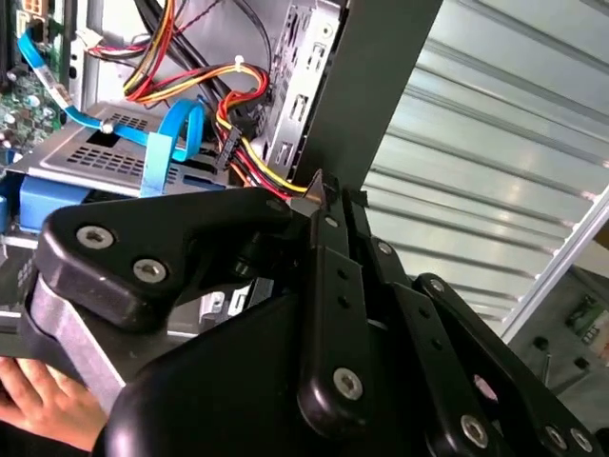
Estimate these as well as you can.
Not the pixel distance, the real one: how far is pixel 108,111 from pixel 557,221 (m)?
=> 0.501
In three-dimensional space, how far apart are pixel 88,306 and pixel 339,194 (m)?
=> 0.100
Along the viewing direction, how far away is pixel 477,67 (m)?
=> 0.346
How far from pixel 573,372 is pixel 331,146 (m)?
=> 2.747
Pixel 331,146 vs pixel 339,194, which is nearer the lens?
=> pixel 339,194
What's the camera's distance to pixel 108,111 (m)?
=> 0.287
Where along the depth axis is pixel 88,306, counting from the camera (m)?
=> 0.068
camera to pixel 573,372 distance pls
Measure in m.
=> 2.217
